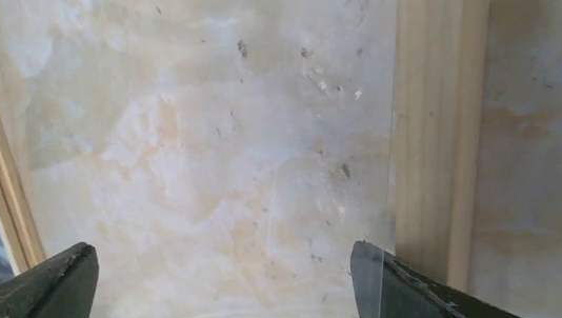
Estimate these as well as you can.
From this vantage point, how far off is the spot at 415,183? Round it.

11 centimetres

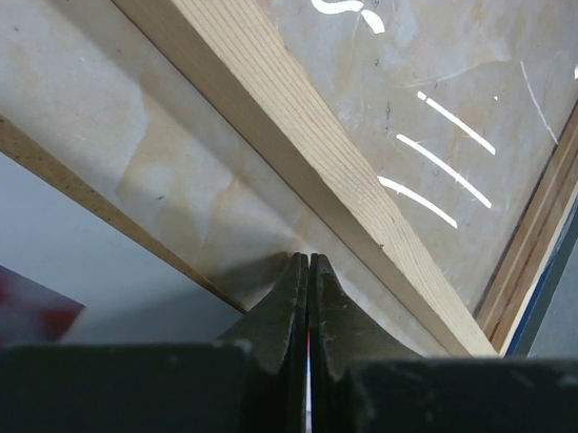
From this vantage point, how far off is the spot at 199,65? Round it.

9 centimetres

